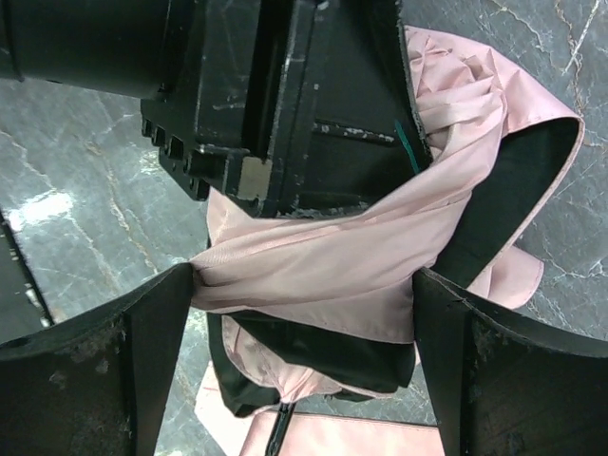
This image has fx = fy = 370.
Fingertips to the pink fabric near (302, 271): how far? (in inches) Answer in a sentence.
Measured from the fingertips, the pink fabric near (302, 271) is 1.2 in away.
